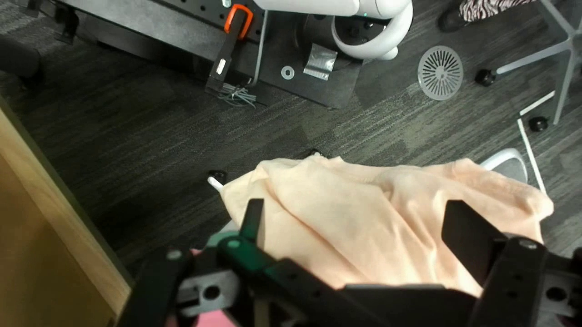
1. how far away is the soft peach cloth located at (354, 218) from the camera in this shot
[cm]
23.0 centimeters or so.
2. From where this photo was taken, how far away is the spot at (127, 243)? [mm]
Close to 1186 millimeters.
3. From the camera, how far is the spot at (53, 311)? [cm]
Roughly 39.0 centimeters.
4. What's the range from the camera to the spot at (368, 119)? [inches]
Roughly 54.3 inches from the viewpoint.
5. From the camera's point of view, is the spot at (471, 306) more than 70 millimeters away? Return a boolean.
True
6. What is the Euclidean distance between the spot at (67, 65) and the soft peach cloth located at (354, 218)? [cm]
Around 120.9 centimeters.
